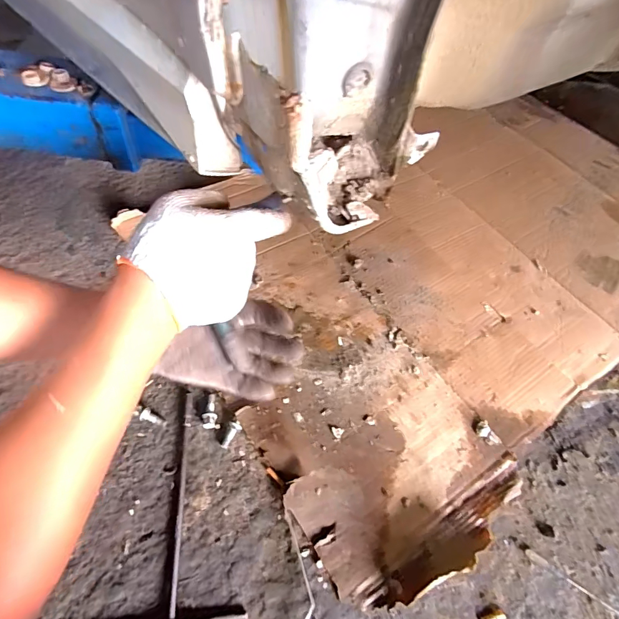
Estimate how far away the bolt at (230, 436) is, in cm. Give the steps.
Endpoints: (238, 422), (220, 446)
True size ≈ 4.4 cm
Size in the image = √((238 − 220)² + (446 − 422)²) = 30 px
Focal length ≈ 420 px
Distance = focal length × true size / size in the image = 420 × 4.4 / 30 = 61.6 cm
